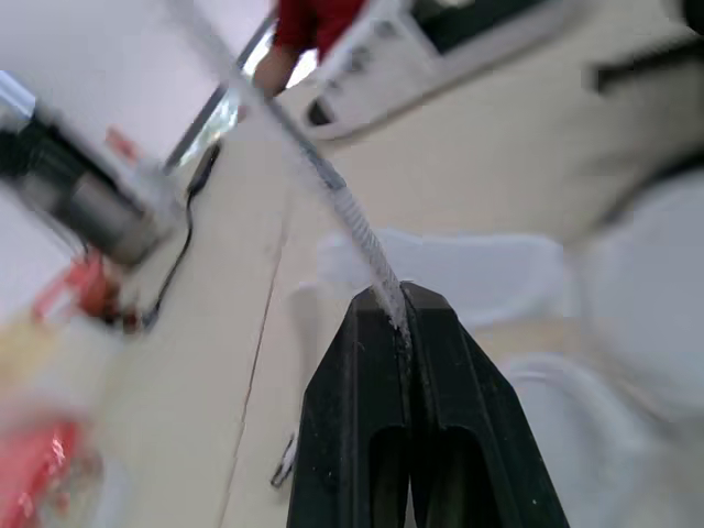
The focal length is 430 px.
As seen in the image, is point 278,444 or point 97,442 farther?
point 97,442

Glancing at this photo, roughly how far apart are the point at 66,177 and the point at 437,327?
0.521 meters

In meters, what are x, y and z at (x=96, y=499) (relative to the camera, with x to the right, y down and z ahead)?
(-0.180, 0.165, 0.298)

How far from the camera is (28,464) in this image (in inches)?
14.07

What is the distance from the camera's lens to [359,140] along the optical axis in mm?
391

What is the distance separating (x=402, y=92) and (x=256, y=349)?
0.770 ft

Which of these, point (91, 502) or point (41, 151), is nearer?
point (91, 502)

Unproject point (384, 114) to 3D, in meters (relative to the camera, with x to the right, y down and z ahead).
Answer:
(0.026, -0.129, 0.375)

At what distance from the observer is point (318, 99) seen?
400 millimetres

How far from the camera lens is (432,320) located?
0.074 metres

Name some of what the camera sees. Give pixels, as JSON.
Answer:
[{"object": "white strap", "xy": [342, 210]}]

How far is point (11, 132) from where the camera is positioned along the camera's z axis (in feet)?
1.424

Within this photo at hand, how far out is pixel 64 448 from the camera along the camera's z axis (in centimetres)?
35.1

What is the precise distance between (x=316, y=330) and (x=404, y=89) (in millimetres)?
215

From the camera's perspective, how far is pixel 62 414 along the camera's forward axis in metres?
0.359

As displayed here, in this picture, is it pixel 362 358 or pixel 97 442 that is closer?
pixel 362 358

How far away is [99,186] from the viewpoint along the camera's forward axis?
1.610 feet

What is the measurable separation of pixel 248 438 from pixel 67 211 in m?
0.372
